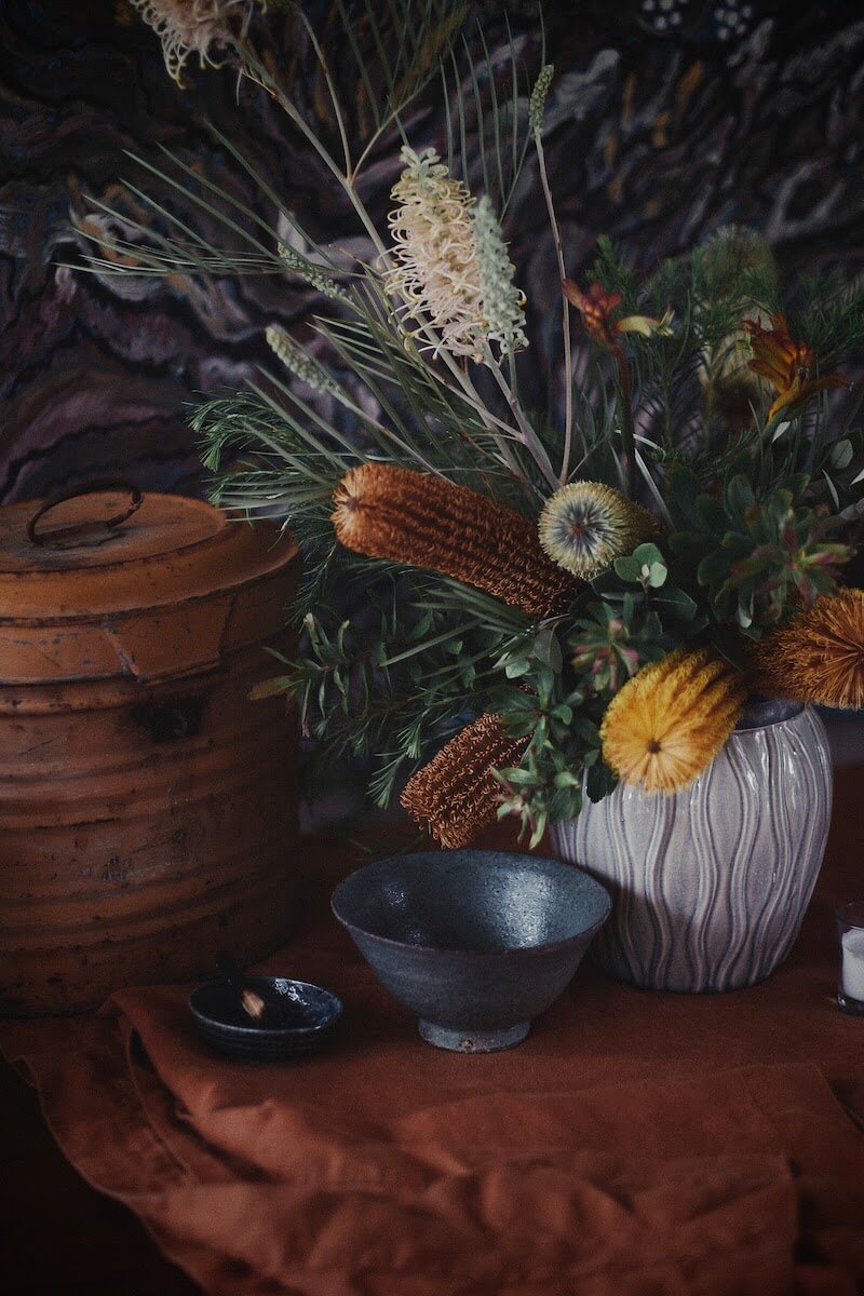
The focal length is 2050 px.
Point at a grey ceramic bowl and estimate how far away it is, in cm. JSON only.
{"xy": [473, 939], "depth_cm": 129.0}
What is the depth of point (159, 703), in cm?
127.0
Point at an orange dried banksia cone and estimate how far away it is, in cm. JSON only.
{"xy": [448, 534], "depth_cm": 113.1}
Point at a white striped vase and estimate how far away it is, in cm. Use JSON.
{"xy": [713, 858], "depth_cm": 123.5}
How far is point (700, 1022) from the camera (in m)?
1.254
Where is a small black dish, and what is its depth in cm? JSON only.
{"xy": [279, 1023], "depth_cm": 125.1}
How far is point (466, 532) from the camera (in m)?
1.138
